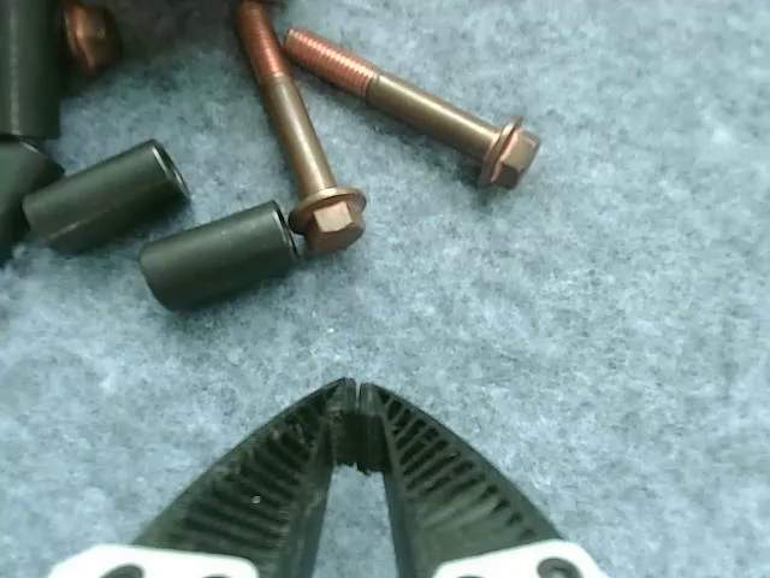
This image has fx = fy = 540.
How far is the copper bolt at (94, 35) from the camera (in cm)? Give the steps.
Physical size ≈ 1.4 cm
Endpoints: (67, 40), (118, 32)
Size in pixels = √((118 - 67)² + (40 - 32)²) = 52 px
Depth = focal length × physical size / size in pixels = 540 × 1.4 / 52 = 14.5 cm
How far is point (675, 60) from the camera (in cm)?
15.6
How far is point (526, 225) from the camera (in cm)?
14.6
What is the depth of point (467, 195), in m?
0.147
